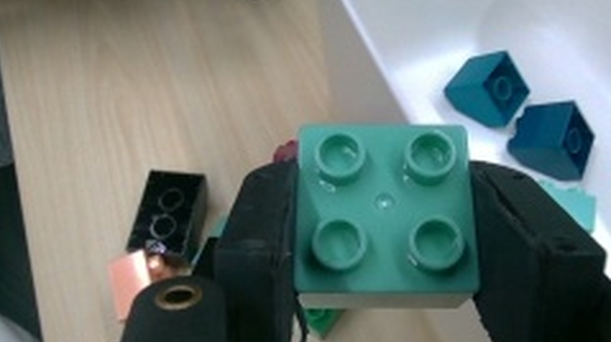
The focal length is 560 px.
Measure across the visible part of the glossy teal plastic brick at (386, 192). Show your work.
True size: about 3.6 cm
Edges: (386, 126), (386, 304)
Size in pixels = 304 - 126 = 178 px
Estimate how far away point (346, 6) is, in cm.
18.7
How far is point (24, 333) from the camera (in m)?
0.33
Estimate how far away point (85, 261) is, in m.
0.31
